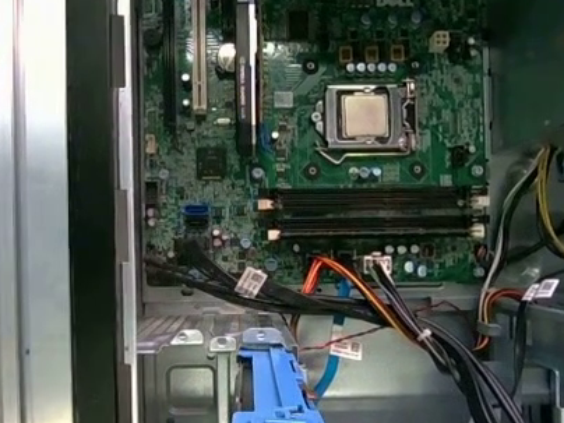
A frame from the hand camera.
How far would I have to move to get from the point at [10, 166] to the point at [164, 10] in a straight line?
1: 16.0 centimeters
2: 27.4 centimeters
Answer: 1
what depth is the point at [351, 31] at
1: 40.6 centimeters
2: 25.9 centimeters
Answer: 1
What's the depth to the point at [346, 293]?
1: 18.5 centimeters
2: 67.8 centimeters
3: 9.6 centimeters
4: 35.4 centimeters
Answer: 4
Where along the depth axis is the point at [10, 166], counting from the camera?
1: 15.4 centimeters
2: 24.8 centimeters
3: 40.1 centimeters
4: 9.5 centimeters
Answer: 3
